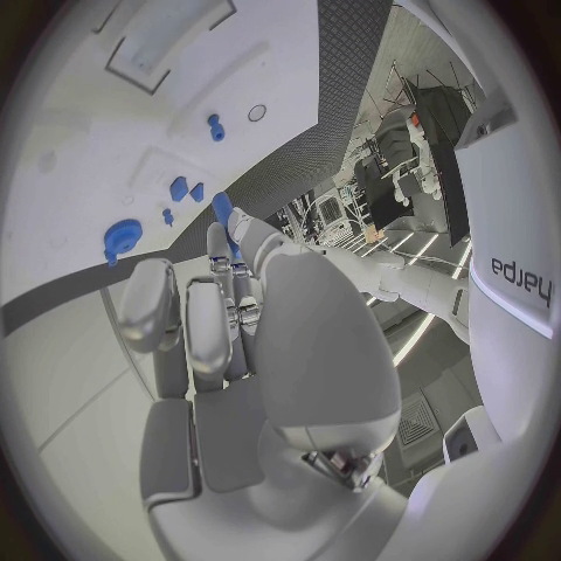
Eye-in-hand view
(1) Given 6 in, is point <351, 274> nearer the camera than that? Write 1 for yes and 0 for no.
Solution: 0
(2) When you look at this picture and think about how far things are from the camera, which would you say is nearer, point <321, 167> or point <237, 173>?
Solution: point <237, 173>
(3) Depth reading at point <224, 129>?
Solution: 5.6 in
(4) Find the distance between point <277, 152> and point <321, 167>.
Solution: 9.2 in
